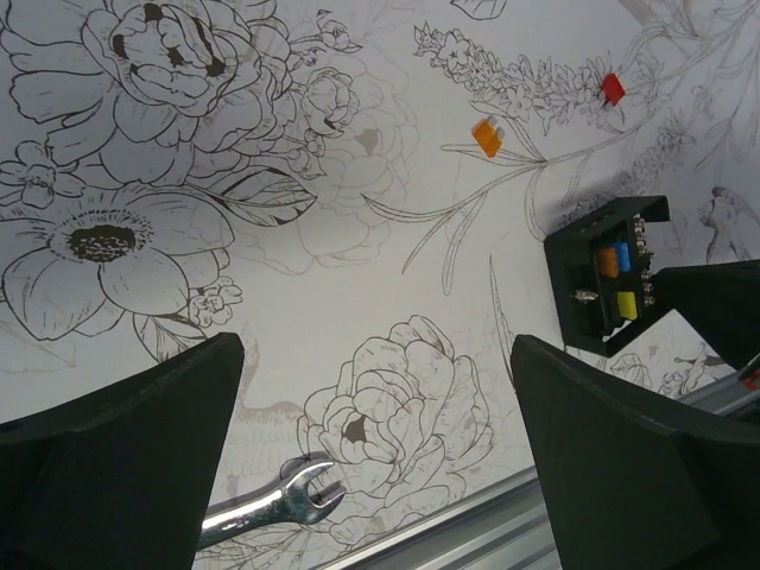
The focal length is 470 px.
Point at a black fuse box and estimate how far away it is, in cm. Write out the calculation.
Location: (606, 296)
Endpoints: (605, 204), (612, 355)
Apparent span = √((612 - 605)² + (355 - 204)²) = 151 px
True span ≈ 10.3 cm
Distance = focal length × true span / apparent span = 470 × 10.3 / 151 = 32.1 cm
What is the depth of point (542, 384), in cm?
12.2
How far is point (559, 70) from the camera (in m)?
0.29
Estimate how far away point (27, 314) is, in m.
0.17
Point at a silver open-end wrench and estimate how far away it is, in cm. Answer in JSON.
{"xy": [286, 504], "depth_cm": 23.4}
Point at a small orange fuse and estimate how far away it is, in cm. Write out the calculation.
Location: (489, 135)
Endpoints: (480, 121), (499, 149)
Apparent span = √((499 - 480)² + (149 - 121)²) = 34 px
True span ≈ 2.0 cm
Distance = focal length × true span / apparent span = 470 × 2.0 / 34 = 27.6 cm
